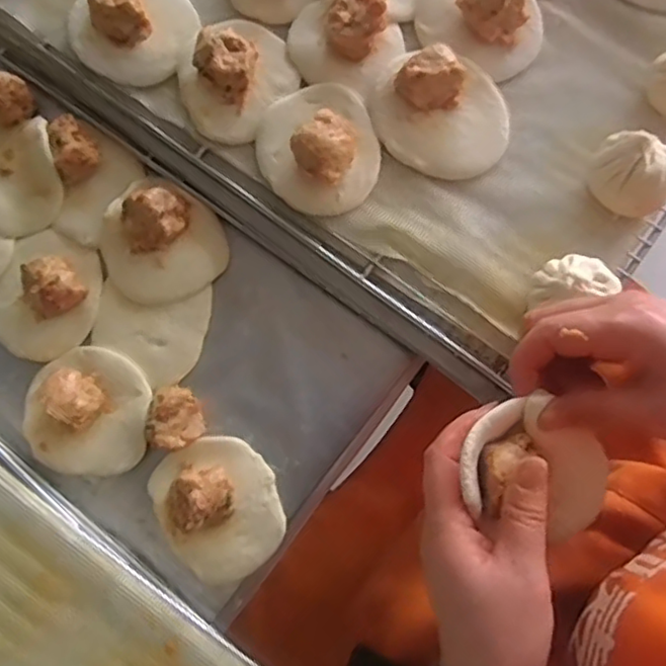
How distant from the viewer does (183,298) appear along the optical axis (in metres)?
0.471

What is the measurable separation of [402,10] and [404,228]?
0.167 m

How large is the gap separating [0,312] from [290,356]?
0.707ft

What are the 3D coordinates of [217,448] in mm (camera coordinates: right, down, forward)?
(-81, 81, 453)

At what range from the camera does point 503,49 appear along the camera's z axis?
1.540 feet

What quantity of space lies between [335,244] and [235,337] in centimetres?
10.0

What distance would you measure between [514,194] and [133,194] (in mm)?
272

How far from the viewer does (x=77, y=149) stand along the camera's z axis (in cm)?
46.5

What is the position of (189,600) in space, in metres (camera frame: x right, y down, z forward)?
(-0.101, 0.188, 0.455)

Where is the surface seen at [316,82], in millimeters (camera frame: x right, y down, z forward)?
(-12, -180, 466)

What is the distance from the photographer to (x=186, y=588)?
458mm

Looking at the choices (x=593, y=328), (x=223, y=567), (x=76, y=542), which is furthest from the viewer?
(x=223, y=567)

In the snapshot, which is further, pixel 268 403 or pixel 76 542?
pixel 268 403

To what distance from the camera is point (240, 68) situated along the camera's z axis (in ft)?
1.451

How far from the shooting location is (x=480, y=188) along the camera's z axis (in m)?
0.463

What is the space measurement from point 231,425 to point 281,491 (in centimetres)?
5.9

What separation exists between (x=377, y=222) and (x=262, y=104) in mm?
117

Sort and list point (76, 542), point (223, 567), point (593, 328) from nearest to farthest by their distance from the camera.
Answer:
point (593, 328) < point (76, 542) < point (223, 567)

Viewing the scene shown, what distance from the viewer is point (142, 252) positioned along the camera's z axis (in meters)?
0.469

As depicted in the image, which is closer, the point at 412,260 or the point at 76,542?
the point at 76,542

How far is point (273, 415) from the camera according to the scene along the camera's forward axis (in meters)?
0.459

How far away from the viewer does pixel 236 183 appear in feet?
1.520

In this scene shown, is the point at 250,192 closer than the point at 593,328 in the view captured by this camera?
No
